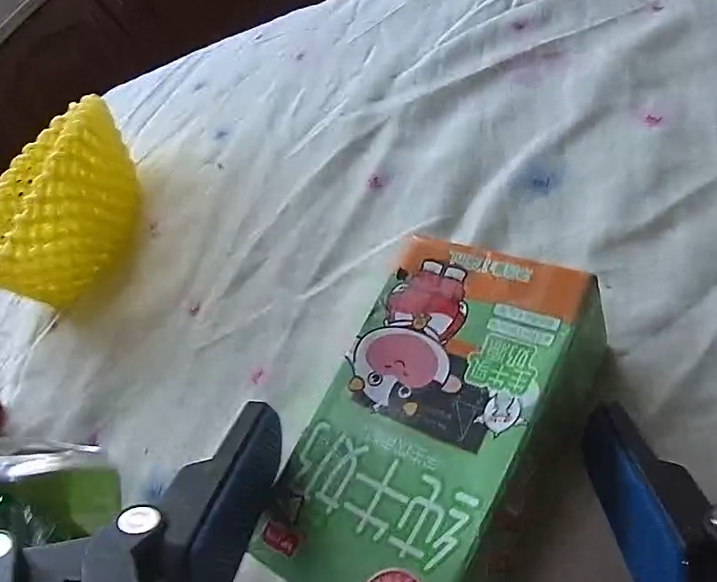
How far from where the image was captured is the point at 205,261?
0.688 feet

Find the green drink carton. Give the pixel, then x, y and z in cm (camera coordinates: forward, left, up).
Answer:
[445, 442], at (9.8, -1.6, -2.8)

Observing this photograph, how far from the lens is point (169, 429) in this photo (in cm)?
17.2

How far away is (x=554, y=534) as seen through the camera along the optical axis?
0.343ft

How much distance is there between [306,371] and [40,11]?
1135 mm

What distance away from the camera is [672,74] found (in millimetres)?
154

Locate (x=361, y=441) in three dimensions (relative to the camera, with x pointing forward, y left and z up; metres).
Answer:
(0.107, 0.000, -0.030)

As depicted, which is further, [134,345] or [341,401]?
[134,345]

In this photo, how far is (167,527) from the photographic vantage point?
80 mm

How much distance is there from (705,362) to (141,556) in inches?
4.78

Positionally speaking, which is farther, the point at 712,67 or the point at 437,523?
the point at 712,67

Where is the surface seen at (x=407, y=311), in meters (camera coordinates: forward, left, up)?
(0.117, -0.011, -0.004)

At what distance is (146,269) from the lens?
8.98 inches

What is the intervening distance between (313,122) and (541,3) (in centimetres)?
11.5

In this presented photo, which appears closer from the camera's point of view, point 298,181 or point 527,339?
point 527,339

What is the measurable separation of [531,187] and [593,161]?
2.1 cm

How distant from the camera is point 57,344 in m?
0.234

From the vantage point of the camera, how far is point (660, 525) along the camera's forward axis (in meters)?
0.071
